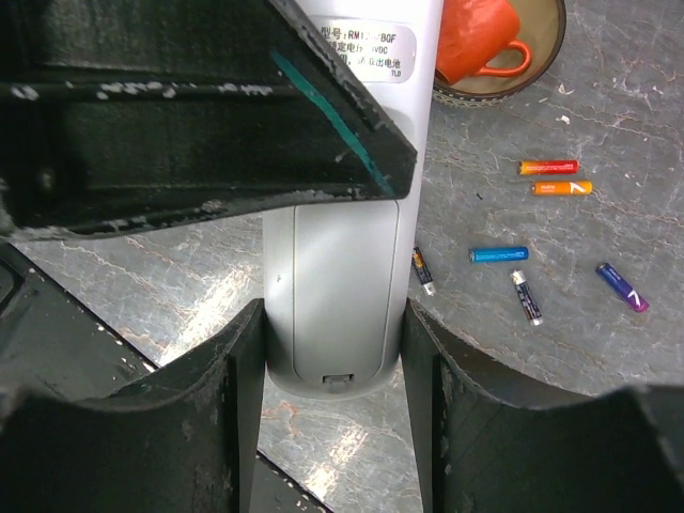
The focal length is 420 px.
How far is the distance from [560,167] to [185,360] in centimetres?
31.4

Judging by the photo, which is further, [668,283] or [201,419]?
[668,283]

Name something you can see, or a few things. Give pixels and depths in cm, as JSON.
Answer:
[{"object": "table", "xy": [599, 107], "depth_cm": 32.8}]

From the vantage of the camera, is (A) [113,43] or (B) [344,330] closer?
(A) [113,43]

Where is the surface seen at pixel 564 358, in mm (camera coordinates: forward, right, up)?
(313, 169, -77)

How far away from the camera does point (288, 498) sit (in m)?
0.311

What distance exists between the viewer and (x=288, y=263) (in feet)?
0.375

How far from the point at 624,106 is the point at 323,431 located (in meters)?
0.347

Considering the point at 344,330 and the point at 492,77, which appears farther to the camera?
the point at 492,77

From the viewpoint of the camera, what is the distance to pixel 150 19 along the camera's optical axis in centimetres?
6.8

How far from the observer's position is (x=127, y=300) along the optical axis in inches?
13.02

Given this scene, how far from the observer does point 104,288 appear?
0.332 metres

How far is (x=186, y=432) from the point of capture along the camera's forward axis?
0.063m

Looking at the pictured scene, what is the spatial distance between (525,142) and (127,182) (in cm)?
32.1

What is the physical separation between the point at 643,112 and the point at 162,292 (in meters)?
0.406

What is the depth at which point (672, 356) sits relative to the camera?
1.016ft

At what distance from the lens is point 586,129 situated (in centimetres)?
32.7

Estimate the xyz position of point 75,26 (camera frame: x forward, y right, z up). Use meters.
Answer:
(0.065, -0.042, 0.036)
